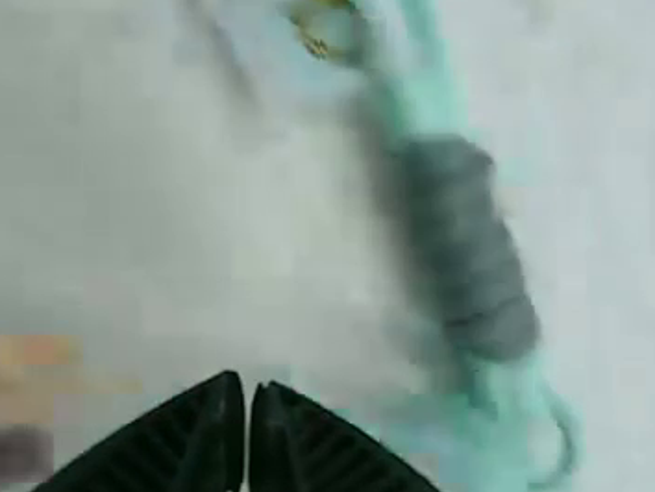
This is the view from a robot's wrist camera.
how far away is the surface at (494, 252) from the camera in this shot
14.9 centimetres
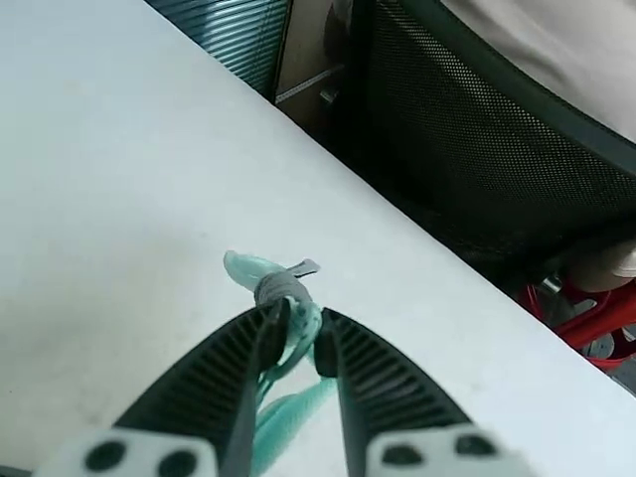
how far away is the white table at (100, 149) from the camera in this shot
31.4 centimetres
